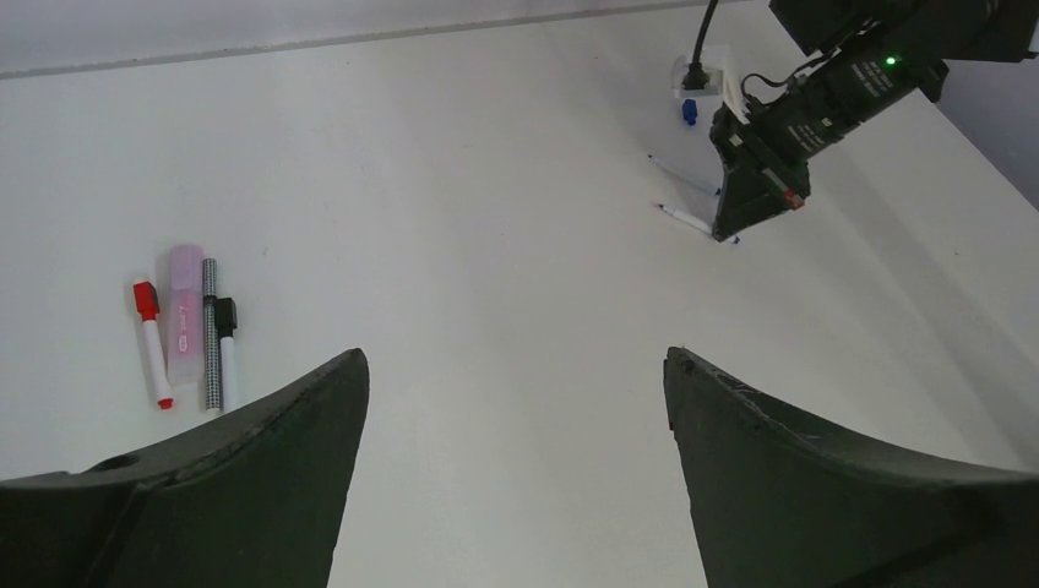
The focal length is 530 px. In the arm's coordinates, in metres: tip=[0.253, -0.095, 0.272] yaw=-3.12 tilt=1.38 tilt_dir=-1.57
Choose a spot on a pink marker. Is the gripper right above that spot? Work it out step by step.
Pink marker: pixel (185, 366)
Where the gripper would land: (464, 496)
Offset right in the image ~ -0.212 m
Offset up in the image ~ 0.085 m
Image right, in the arm's axes = (cos(yaw), sin(yaw)) = (cos(-3.12), sin(-3.12)) = (-1.000, -0.022)
Image up, in the arm's axes = (-sin(yaw), cos(yaw)) = (0.022, -1.000)
Move = offset right * image right + offset up * image up = -0.212 * (-1.000, -0.022) + 0.085 * (0.022, -1.000) = (0.214, -0.080) m
New position = tip + move = (0.253, -0.095) + (0.214, -0.080) = (0.467, -0.175) m
Length of the move = sqrt(0.214**2 + (-0.080)**2) = 0.228 m
Lined up (within 0.02 m)? 0.228 >= 0.02, so no
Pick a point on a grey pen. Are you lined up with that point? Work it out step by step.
Grey pen: pixel (211, 346)
Where the gripper would land: (464, 496)
Offset right in the image ~ -0.199 m
Offset up in the image ~ 0.102 m
Image right, in the arm's axes = (cos(yaw), sin(yaw)) = (cos(-3.12), sin(-3.12)) = (-1.000, -0.022)
Image up, in the arm's axes = (-sin(yaw), cos(yaw)) = (0.022, -1.000)
Move = offset right * image right + offset up * image up = -0.199 * (-1.000, -0.022) + 0.102 * (0.022, -1.000) = (0.201, -0.098) m
New position = tip + move = (0.253, -0.095) + (0.201, -0.098) = (0.454, -0.193) m
Length of the move = sqrt(0.201**2 + (-0.098)**2) = 0.224 m
Lined up (within 0.02 m)? 0.224 >= 0.02, so no
